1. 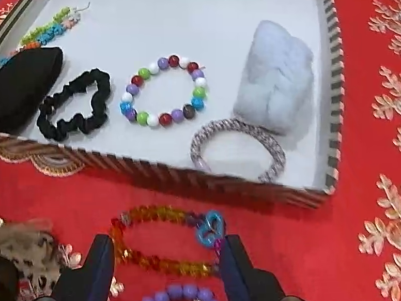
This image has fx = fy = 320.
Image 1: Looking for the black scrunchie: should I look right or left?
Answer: left
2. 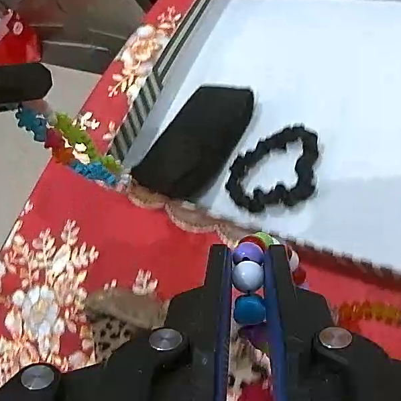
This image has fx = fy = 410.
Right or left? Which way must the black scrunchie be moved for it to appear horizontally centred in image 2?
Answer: left
